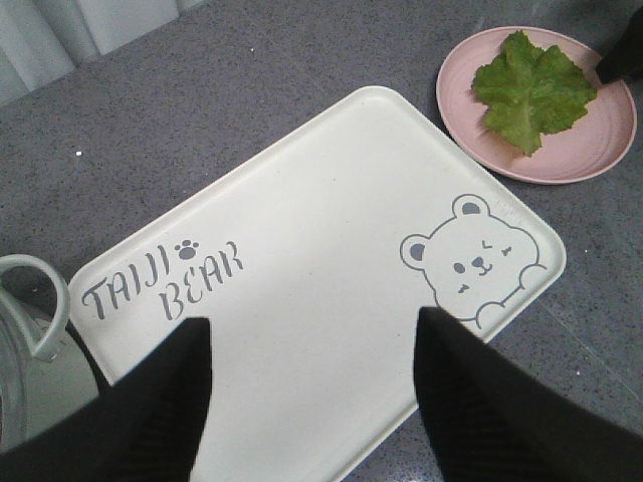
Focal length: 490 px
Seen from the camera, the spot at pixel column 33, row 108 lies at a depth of 20.8in.
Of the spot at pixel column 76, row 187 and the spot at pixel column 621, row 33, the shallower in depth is the spot at pixel column 76, row 187.
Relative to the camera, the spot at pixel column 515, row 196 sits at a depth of 19.1in.
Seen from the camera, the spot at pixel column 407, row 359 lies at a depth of 16.1in.
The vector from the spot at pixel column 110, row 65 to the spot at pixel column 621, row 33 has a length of 23.4in.
